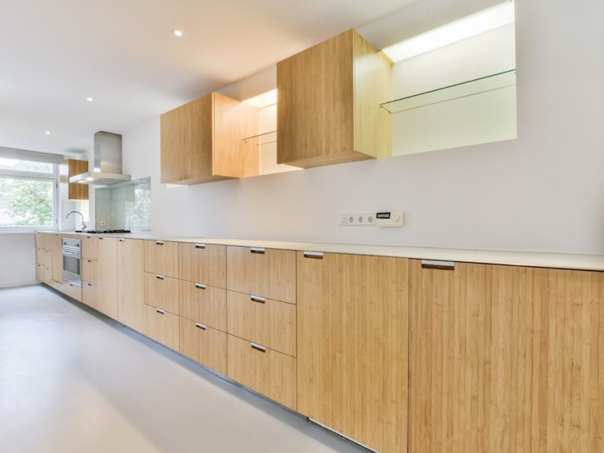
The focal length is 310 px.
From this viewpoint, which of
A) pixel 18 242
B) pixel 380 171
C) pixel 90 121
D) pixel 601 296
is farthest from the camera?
pixel 18 242

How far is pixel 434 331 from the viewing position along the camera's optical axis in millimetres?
1291

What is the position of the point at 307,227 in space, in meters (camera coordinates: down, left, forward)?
(0.01, -0.04, 2.45)

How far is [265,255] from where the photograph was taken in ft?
6.46

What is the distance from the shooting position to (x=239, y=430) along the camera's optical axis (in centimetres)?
177

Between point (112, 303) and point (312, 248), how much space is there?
2.96 metres

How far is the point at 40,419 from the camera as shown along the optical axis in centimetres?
187

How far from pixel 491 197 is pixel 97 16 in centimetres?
268

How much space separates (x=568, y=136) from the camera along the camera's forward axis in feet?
4.70

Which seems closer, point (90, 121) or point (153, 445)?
point (153, 445)

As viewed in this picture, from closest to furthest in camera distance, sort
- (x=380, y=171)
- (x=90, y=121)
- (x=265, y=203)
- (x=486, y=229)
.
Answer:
(x=486, y=229)
(x=380, y=171)
(x=265, y=203)
(x=90, y=121)

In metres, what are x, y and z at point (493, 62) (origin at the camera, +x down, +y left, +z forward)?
(-0.93, -1.09, 1.72)

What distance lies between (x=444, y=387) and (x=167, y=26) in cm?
272

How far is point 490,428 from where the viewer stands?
117 cm

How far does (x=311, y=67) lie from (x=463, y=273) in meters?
1.58

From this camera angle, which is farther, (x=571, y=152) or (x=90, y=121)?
(x=90, y=121)

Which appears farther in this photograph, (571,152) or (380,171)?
(380,171)

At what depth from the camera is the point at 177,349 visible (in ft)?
8.80

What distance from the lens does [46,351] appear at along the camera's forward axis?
9.40ft

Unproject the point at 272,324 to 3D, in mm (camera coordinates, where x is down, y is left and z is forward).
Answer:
(608, 182, 1918)

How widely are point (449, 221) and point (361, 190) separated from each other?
615 millimetres

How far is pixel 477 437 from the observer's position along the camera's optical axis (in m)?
1.19

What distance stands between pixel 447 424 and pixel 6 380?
3.02 meters
